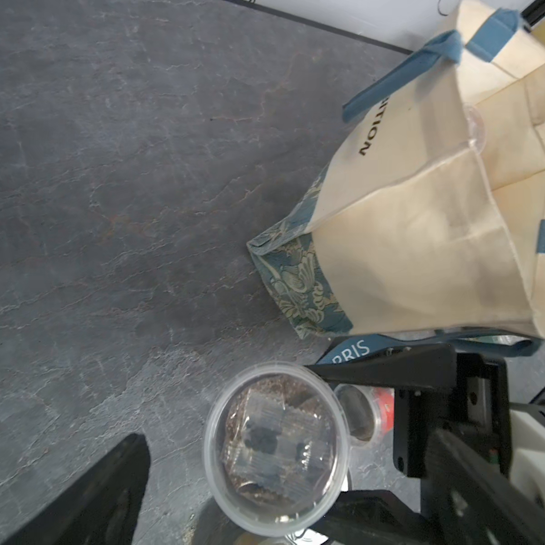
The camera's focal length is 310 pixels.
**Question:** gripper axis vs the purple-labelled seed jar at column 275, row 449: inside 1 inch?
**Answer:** No

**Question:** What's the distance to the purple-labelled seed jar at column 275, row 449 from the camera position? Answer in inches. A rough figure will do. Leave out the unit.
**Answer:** 6

